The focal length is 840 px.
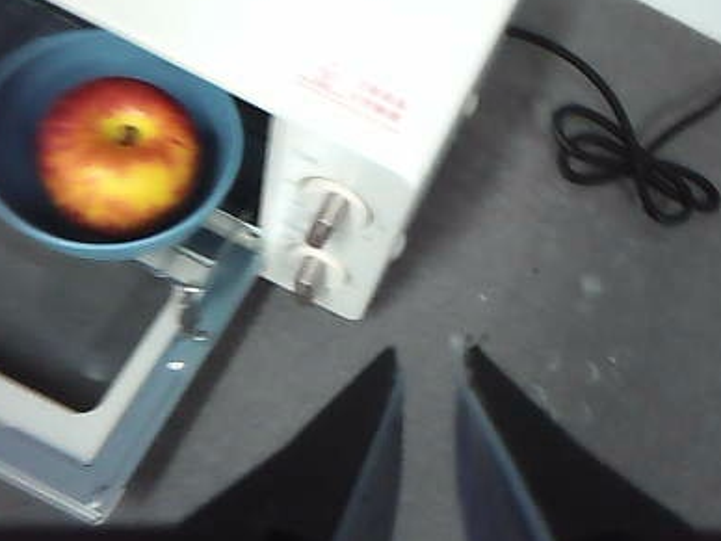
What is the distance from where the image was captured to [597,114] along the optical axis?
0.60 m

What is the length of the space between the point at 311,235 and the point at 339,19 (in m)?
0.10

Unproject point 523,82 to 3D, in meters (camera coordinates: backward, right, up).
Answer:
(-0.632, 0.126, 0.145)

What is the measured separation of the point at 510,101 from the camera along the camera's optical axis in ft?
2.05

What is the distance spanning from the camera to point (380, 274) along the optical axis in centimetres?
44.0

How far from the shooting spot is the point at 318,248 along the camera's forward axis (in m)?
0.39

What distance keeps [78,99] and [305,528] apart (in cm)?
35.4

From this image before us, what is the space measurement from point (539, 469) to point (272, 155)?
0.995 feet

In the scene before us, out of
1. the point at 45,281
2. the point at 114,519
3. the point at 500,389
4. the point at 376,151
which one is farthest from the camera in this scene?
the point at 45,281

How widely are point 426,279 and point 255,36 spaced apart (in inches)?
9.63

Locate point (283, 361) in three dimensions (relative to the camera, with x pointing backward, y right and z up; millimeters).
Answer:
(-519, -46, -55)

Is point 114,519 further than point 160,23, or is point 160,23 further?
point 114,519

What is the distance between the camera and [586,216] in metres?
0.60

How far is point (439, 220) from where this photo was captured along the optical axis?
0.57 meters

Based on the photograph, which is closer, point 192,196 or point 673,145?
point 192,196

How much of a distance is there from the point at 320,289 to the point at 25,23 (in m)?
0.25

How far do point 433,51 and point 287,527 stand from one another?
316mm

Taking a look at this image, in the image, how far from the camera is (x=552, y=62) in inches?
25.38

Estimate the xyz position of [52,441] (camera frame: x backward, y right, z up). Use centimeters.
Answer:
(-44.1, -15.1, -8.4)

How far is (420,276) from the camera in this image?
55.5cm

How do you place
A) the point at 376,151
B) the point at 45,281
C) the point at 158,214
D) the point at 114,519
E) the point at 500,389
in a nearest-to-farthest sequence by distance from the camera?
the point at 500,389 < the point at 376,151 < the point at 158,214 < the point at 114,519 < the point at 45,281

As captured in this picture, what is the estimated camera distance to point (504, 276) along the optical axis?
1.857ft

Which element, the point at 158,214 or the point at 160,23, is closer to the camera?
the point at 160,23
